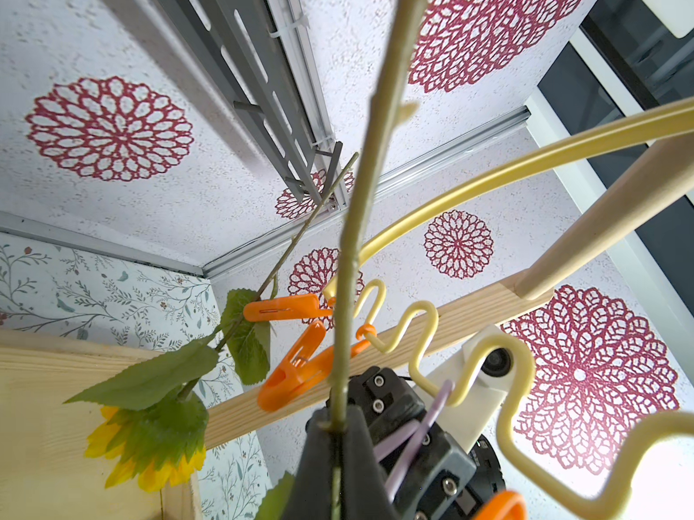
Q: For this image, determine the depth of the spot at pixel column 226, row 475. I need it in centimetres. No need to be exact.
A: 55 cm
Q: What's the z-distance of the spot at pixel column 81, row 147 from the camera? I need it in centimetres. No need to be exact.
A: 36 cm
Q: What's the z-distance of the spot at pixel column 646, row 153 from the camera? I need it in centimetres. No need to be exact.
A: 17 cm
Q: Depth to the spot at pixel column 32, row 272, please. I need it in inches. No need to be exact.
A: 14 in
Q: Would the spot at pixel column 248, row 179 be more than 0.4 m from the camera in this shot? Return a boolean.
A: true
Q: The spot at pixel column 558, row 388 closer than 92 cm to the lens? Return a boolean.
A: true
